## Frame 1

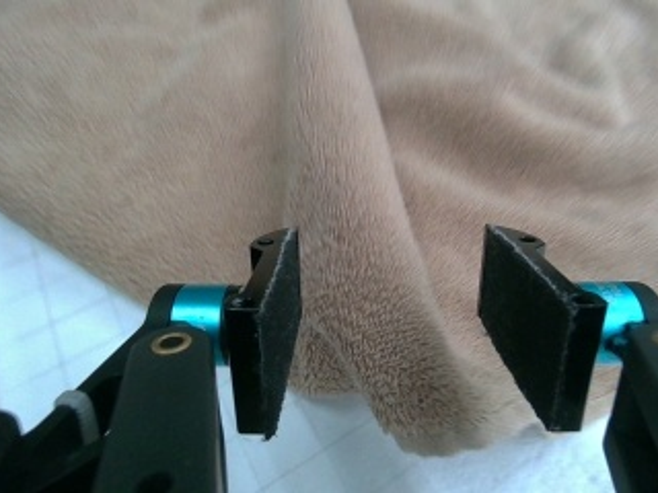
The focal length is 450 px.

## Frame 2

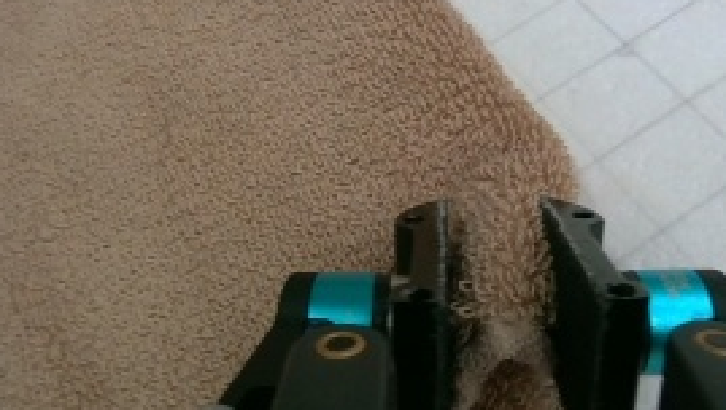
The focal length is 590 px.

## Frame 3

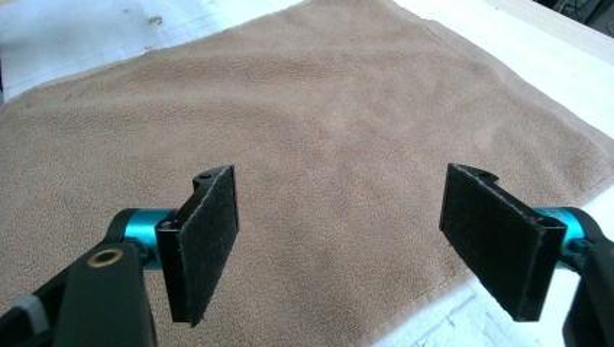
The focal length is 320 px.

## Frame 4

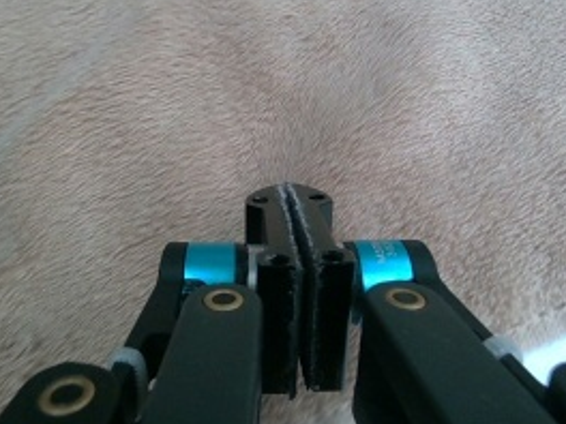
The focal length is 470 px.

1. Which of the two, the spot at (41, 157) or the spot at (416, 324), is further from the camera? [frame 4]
spot at (41, 157)
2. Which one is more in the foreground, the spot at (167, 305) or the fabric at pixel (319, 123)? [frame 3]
spot at (167, 305)
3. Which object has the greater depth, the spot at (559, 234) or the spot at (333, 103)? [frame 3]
spot at (333, 103)
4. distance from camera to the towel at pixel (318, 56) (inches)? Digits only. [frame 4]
5.8
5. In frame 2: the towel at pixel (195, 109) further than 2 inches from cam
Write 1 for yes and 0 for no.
1
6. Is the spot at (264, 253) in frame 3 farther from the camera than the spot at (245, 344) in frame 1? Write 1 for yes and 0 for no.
1
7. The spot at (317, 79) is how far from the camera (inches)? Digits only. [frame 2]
5.0
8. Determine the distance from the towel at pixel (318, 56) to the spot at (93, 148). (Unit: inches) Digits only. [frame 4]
2.9
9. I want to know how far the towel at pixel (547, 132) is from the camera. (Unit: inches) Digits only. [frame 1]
9.2
